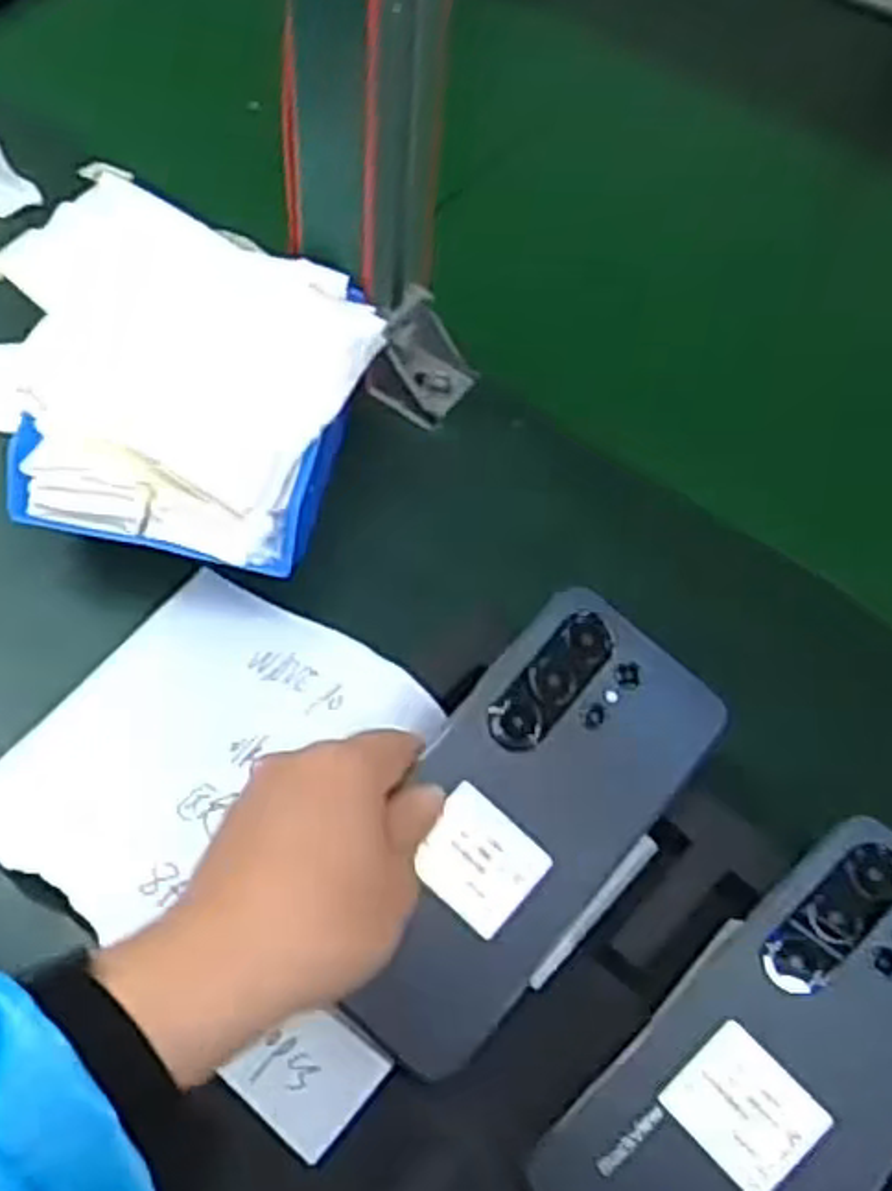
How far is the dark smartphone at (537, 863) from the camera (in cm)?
40.4
